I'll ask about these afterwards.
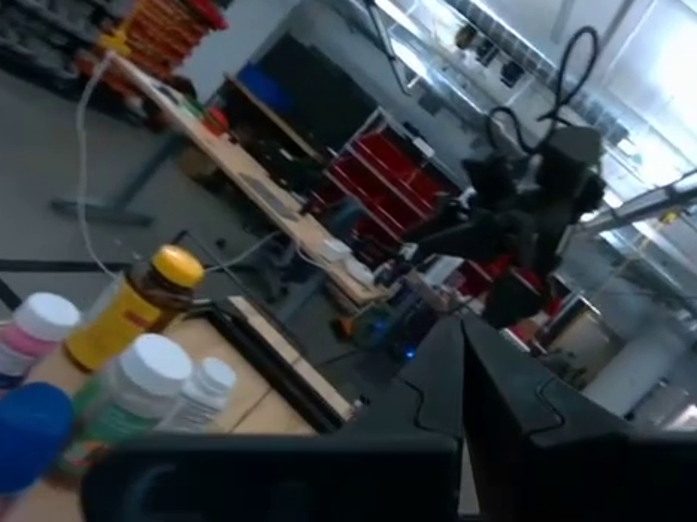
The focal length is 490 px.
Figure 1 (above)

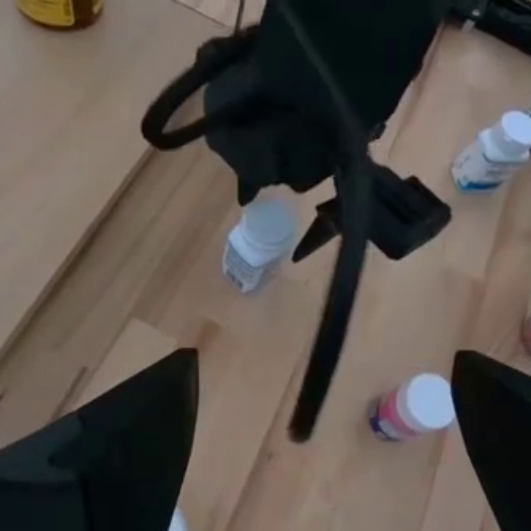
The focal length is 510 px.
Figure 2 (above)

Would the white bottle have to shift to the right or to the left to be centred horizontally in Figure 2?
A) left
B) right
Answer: A) left
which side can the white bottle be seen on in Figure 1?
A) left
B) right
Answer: A) left
